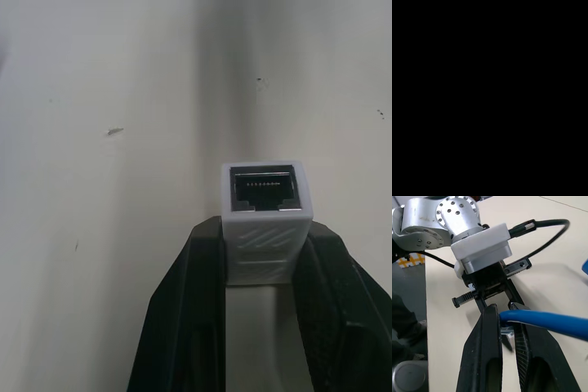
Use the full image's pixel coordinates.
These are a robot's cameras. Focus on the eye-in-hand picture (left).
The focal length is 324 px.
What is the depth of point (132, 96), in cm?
13.8
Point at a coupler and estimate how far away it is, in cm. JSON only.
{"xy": [265, 220], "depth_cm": 7.3}
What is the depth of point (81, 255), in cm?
10.3
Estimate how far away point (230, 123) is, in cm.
13.1
